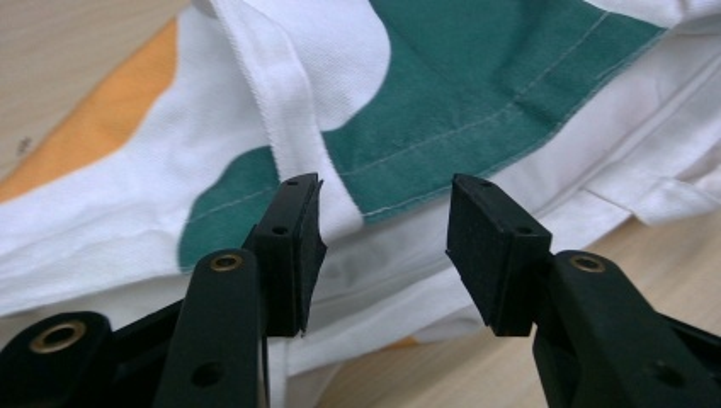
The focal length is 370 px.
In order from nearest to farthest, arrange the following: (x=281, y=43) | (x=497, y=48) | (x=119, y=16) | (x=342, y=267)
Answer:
(x=281, y=43) → (x=342, y=267) → (x=497, y=48) → (x=119, y=16)

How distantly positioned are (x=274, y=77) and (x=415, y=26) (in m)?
0.099

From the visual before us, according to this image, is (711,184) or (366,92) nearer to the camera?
(366,92)

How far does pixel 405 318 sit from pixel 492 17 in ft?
0.522

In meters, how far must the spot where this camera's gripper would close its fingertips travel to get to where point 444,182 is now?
0.042

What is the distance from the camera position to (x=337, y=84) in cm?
14.9

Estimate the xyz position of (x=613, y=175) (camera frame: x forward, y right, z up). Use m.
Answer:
(0.175, 0.120, 0.013)

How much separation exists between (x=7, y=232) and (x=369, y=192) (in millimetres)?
132

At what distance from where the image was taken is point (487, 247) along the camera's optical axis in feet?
0.284

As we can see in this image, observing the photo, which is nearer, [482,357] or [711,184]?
[482,357]

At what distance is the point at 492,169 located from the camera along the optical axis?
0.149 meters

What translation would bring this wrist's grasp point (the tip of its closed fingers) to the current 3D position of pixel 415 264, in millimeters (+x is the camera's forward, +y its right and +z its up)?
(41, 13, -23)

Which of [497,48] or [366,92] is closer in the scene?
[366,92]

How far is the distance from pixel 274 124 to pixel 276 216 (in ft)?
0.150

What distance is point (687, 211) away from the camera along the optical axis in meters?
0.161

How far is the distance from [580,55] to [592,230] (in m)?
0.078

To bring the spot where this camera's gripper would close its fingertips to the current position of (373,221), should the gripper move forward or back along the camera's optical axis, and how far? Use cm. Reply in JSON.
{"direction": "forward", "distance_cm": 2.6}

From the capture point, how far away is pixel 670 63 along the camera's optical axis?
20.3cm

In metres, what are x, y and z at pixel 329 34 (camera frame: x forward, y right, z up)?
(0.151, -0.013, 0.069)

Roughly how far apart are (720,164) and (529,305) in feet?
0.584

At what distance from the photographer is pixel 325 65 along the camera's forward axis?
0.147 m

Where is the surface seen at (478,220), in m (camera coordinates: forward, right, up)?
(0.090, 0.029, -0.004)

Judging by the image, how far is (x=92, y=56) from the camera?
28.0cm

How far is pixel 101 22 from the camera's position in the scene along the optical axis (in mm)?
304

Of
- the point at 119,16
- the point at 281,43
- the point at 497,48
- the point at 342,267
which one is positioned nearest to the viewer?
the point at 281,43

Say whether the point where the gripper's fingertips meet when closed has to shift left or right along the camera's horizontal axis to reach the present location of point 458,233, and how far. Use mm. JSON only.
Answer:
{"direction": "right", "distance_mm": 18}

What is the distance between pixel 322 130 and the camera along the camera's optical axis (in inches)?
5.70
